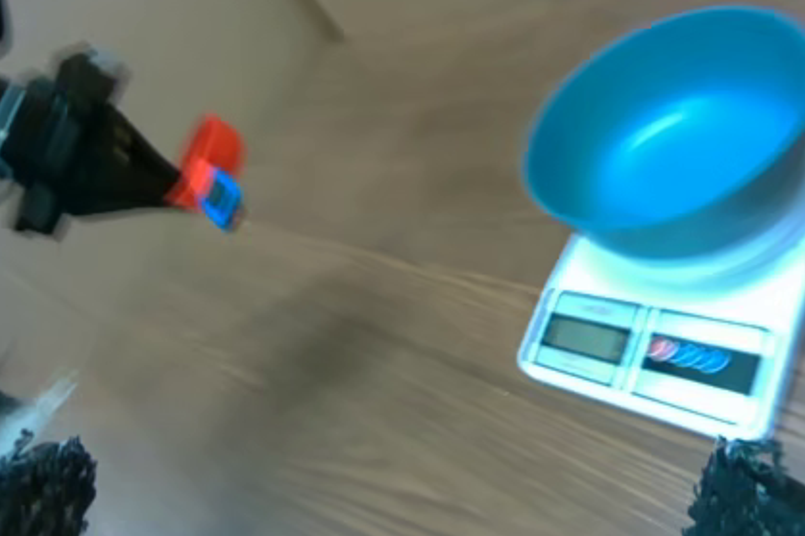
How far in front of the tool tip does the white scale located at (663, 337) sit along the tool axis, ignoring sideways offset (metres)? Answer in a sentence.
The forward offset of the white scale located at (663, 337) from the gripper's fingertips along the approach axis is 0.242 metres.
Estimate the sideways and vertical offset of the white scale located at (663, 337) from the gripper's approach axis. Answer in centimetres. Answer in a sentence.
The alignment correction needed for the white scale located at (663, 337) in the gripper frame is 15.4 centimetres to the right and 12.9 centimetres down.
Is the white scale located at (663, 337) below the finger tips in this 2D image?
No.
